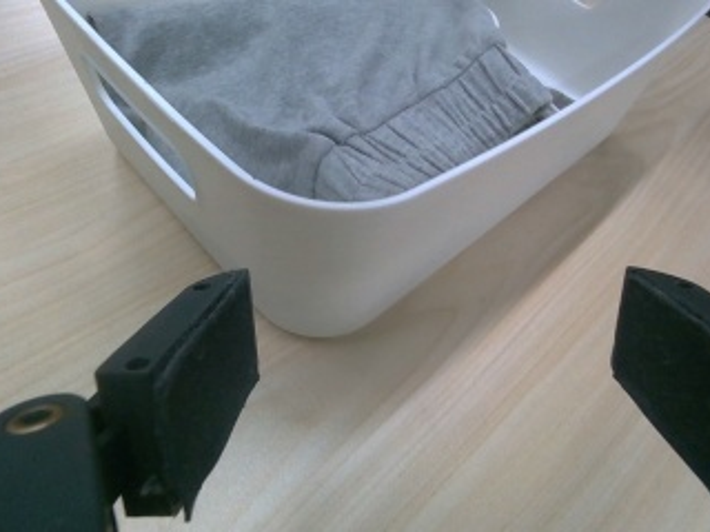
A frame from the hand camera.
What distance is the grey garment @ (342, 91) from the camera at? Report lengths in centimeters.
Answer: Depth: 23.0 centimeters.
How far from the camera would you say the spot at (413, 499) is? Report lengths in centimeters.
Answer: The spot at (413, 499) sits about 17.4 centimeters away.
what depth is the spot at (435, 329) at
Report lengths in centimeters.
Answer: The spot at (435, 329) sits about 21.3 centimeters away.
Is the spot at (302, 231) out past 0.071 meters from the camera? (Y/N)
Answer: Y
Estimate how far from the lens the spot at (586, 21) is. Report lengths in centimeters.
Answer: Looks like 29.0 centimeters.
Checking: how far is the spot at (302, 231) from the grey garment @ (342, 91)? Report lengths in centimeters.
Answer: roughly 12.5 centimeters
